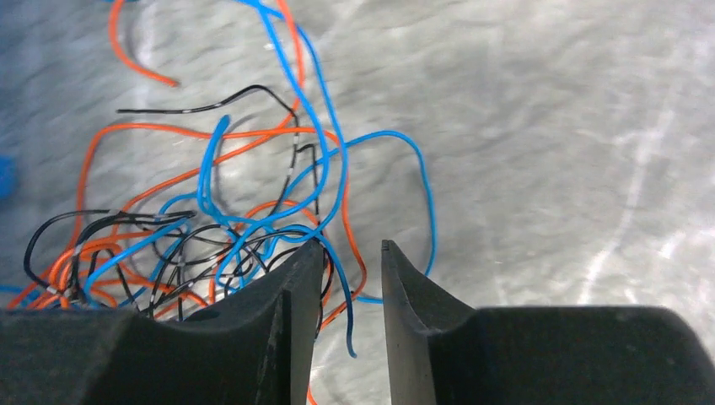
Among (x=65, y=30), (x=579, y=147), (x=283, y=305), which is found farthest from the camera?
(x=579, y=147)

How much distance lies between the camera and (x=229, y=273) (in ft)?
0.52

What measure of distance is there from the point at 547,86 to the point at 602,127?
0.04m

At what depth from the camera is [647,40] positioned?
0.543ft

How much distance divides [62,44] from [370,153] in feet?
0.42

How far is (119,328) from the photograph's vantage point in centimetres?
3.3

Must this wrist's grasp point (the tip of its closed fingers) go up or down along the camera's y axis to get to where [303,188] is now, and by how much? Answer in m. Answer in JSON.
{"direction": "up", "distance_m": 0.024}

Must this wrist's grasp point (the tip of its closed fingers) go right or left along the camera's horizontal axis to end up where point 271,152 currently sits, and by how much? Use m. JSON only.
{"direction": "left", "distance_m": 0.034}

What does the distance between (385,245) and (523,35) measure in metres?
0.11

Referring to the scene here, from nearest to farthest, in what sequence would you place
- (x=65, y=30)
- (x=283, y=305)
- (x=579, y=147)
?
(x=283, y=305), (x=65, y=30), (x=579, y=147)

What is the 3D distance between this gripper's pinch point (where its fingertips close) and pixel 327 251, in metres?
0.02

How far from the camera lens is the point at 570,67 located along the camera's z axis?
16.4 centimetres

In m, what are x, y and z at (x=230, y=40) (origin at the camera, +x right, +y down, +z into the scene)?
(-0.054, -0.064, 0.146)

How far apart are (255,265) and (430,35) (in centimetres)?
12.4

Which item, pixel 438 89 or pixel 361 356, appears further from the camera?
pixel 361 356

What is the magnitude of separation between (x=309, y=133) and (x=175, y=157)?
5.7 centimetres

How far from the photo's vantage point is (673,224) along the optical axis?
186mm

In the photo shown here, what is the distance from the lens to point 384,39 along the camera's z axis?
153 mm

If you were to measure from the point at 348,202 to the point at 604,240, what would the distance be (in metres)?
0.13

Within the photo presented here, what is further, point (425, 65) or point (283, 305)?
point (425, 65)

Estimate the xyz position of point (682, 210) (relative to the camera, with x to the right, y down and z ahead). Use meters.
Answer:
(0.163, 0.005, 0.185)

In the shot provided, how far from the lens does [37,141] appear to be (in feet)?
0.48

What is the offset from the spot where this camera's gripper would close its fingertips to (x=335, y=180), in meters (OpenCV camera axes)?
(-0.007, -0.027, 0.013)

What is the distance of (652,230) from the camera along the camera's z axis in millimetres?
185

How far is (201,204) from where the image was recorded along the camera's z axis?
0.503ft

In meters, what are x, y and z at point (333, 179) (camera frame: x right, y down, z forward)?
(-0.013, -0.009, 0.162)

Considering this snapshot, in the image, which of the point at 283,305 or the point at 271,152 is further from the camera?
the point at 271,152
